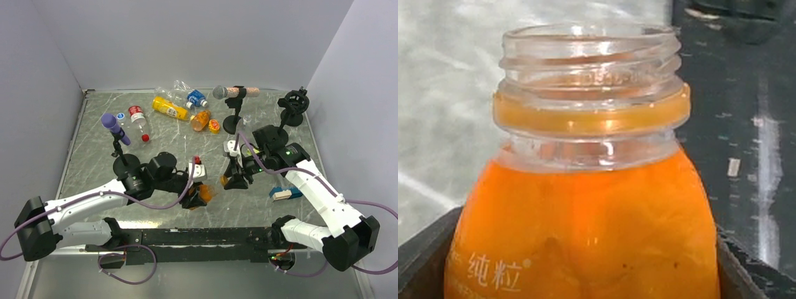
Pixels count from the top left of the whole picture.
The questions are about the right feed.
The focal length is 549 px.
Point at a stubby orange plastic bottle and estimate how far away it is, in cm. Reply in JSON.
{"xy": [584, 285], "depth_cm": 9.7}
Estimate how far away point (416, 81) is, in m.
0.322
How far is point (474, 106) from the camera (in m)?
0.324
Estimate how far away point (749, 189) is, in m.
0.339
